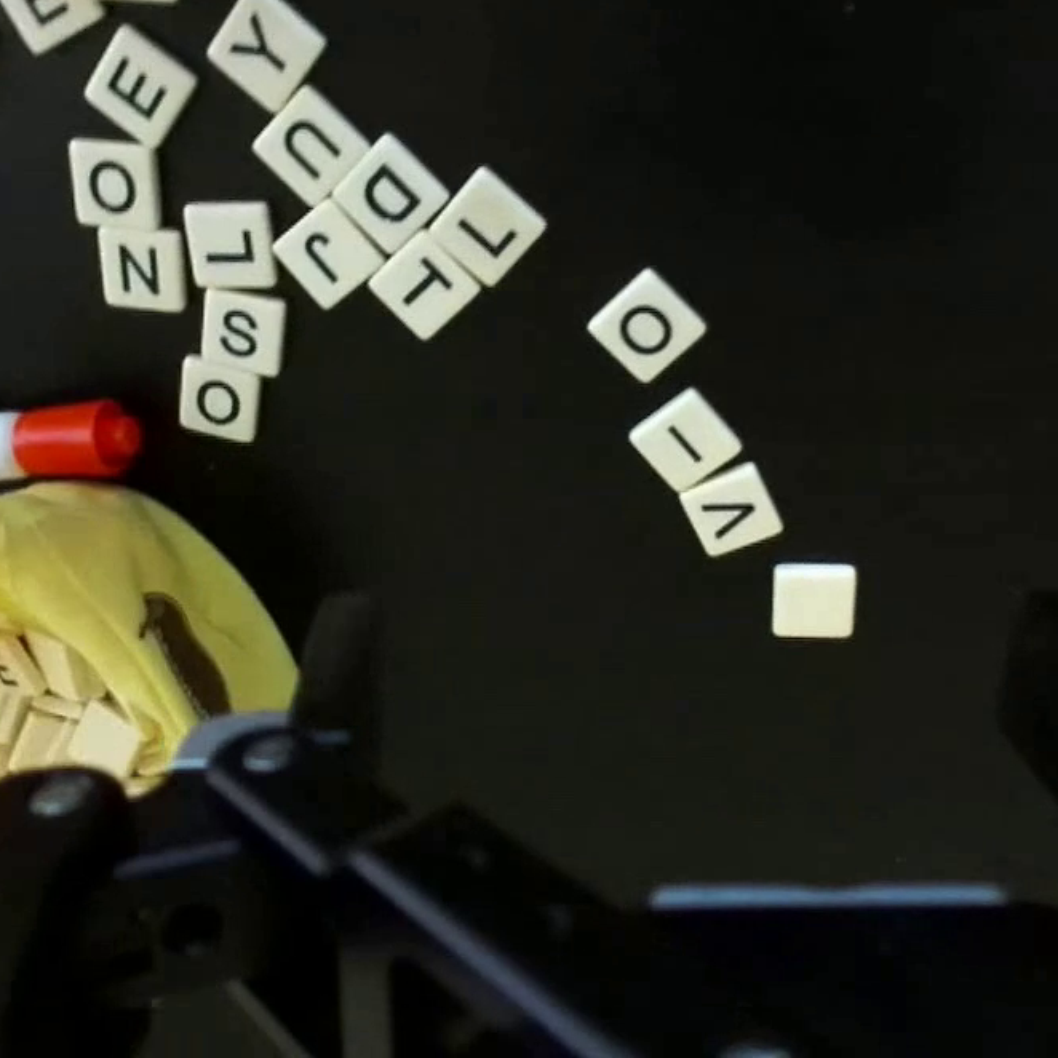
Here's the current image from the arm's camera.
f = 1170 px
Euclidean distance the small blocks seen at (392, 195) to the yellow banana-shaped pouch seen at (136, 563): 4 in.
